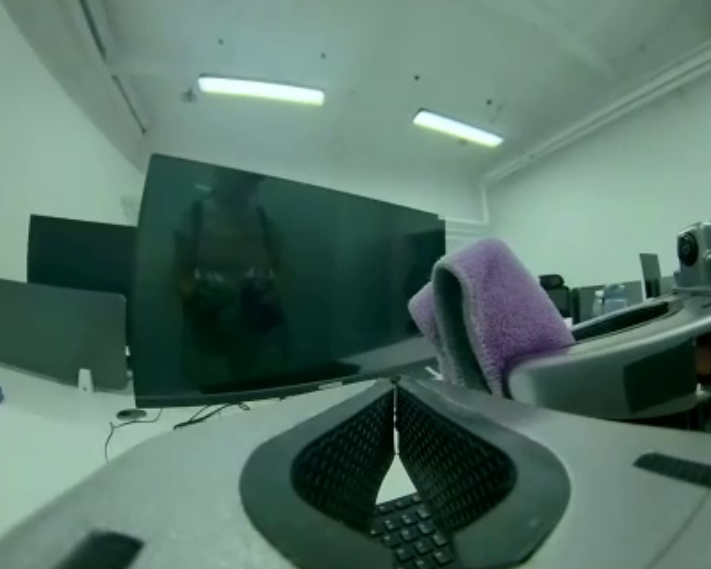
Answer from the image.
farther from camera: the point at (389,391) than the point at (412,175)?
no
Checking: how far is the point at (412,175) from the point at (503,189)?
55.7 inches
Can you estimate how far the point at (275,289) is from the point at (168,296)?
6.3 inches
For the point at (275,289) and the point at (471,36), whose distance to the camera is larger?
the point at (471,36)
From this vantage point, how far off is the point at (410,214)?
23.0 inches
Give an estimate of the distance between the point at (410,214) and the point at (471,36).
105.3 inches
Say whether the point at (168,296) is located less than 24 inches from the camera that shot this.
yes
